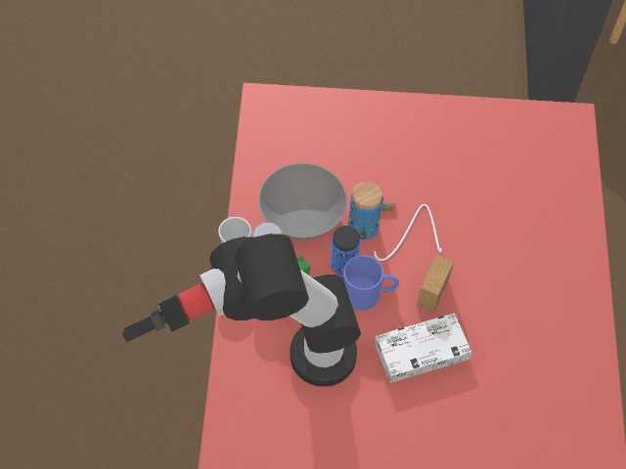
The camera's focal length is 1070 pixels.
**Question:** how far point column 424, row 235 from the jar at column 366, row 209
(Unit: feet) Number only.
**Answer:** 0.6

**Question:** For this image, determine the depth of the jar at column 366, row 209. (Unit: feet) Number only.
**Answer:** 7.3

**Question:** ok so point column 137, row 316 and the mug at column 366, row 281, which one is further away from the camera in this shot
**Answer:** point column 137, row 316

**Question:** How far is point column 274, row 341 away from point column 434, row 151, in feet? Number only.
**Answer:** 2.0

**Question:** camera to point column 531, row 52 distance pls
(Unit: feet) Number only.
**Answer:** 11.5

